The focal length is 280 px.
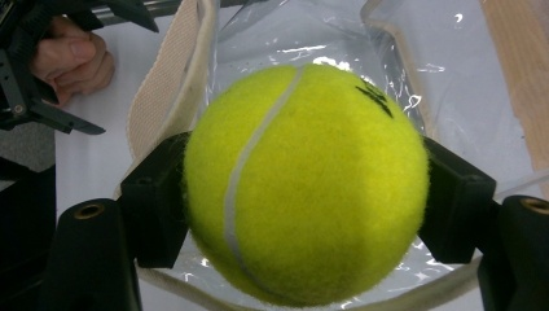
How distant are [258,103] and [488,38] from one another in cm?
35.1

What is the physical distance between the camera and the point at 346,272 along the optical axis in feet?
0.209

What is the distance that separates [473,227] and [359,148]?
42 millimetres

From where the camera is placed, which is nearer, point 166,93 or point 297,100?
point 297,100

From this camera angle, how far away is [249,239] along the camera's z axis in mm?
63

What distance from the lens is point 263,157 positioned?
0.204 ft

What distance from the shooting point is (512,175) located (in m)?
0.279

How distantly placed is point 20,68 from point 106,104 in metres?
0.112

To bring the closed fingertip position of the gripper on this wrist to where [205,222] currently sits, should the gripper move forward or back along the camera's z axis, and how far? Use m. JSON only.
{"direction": "back", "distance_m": 0.042}

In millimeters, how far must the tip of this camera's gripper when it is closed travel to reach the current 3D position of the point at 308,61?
226

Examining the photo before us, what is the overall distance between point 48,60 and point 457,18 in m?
0.396

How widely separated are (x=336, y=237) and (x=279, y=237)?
1.2cm

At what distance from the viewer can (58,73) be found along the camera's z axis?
245 mm

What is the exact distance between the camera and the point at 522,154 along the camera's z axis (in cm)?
28.2

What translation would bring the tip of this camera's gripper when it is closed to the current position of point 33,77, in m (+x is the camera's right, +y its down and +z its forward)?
(-0.187, -0.067, 0.095)

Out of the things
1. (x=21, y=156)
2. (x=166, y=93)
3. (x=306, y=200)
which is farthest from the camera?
(x=21, y=156)

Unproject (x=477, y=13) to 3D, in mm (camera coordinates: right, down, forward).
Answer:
(225, -158, 308)

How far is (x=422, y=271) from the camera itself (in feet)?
0.883

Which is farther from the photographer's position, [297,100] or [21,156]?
[21,156]

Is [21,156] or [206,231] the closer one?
[206,231]

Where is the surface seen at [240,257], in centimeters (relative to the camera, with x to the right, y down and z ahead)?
(-0.8, 2.4, 6.6)

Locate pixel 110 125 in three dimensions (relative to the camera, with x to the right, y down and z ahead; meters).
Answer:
(-0.177, -0.034, 0.304)

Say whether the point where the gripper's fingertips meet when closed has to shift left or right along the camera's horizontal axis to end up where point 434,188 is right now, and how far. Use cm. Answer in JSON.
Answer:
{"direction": "right", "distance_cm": 3.8}

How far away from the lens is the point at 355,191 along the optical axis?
0.201 ft

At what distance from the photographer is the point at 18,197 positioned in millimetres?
419

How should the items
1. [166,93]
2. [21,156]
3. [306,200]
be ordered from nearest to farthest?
[306,200] < [166,93] < [21,156]

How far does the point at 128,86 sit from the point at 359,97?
1.003 feet
